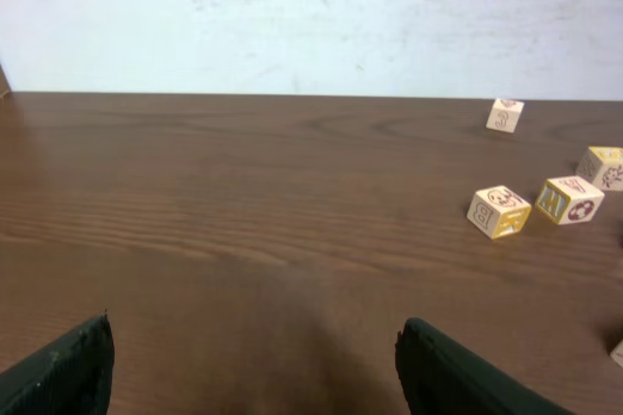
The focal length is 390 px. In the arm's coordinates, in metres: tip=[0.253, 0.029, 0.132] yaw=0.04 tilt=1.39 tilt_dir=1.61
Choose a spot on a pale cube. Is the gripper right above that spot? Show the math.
Pale cube: at (569, 199)
Spot straight below the gripper: below the picture
Offset right in the picture ≈ 0.255 m
Offset up in the picture ≈ 0.198 m
Picture right, in the arm's axes = (cos(yaw), sin(yaw)) = (cos(0.04), sin(0.04)) = (0.999, 0.040)
Picture up, in the arm's axes = (-sin(yaw), cos(yaw)) = (-0.040, 0.999)
Move = offset right * picture right + offset up * picture up = 0.255 * (0.999, 0.040) + 0.198 * (-0.040, 0.999) = (0.247, 0.208) m
Goal = tip + move = (0.253, 0.029) + (0.247, 0.208) = (0.500, 0.237) m
Distance to move = sqrt(0.247^2 + 0.208^2) = 0.323 m
Lined up (within 0.02 m)? 0.323 >= 0.02, so no
